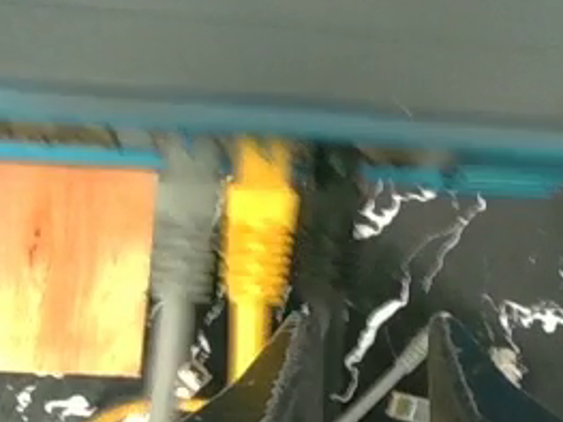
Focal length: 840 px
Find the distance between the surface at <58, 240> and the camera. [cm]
Its depth is about 45.6 cm.
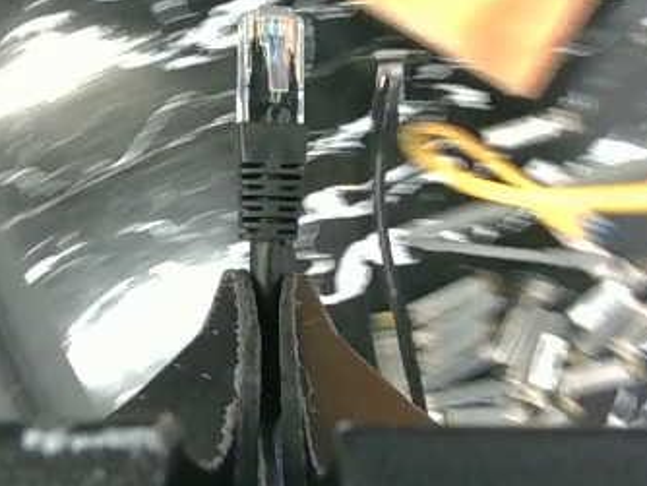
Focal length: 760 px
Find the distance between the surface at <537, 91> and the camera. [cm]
Its depth is about 47.7 cm.
